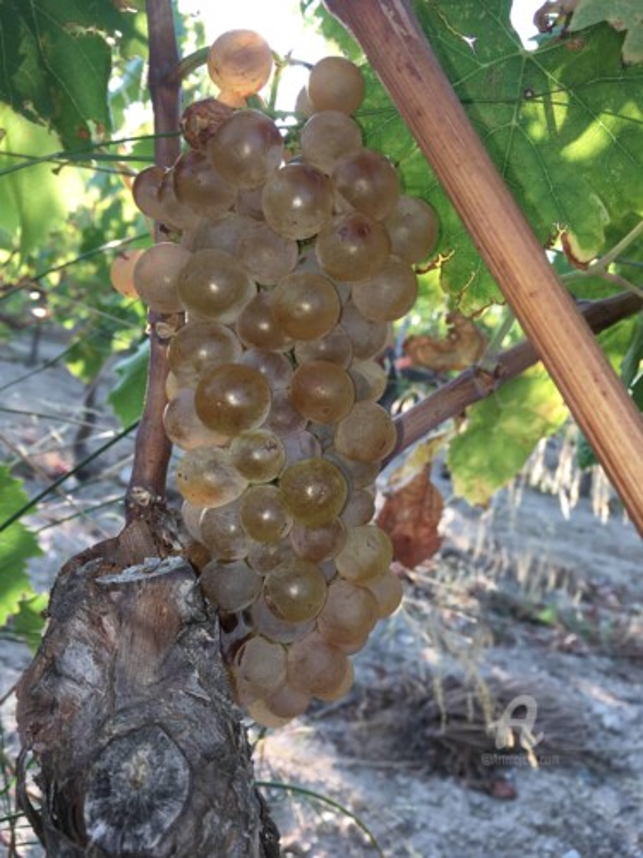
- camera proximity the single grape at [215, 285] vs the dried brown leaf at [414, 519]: the single grape
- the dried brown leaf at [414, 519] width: 0.8 inches
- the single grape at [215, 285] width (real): 0.6 inches
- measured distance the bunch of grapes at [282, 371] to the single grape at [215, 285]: 0.9 inches
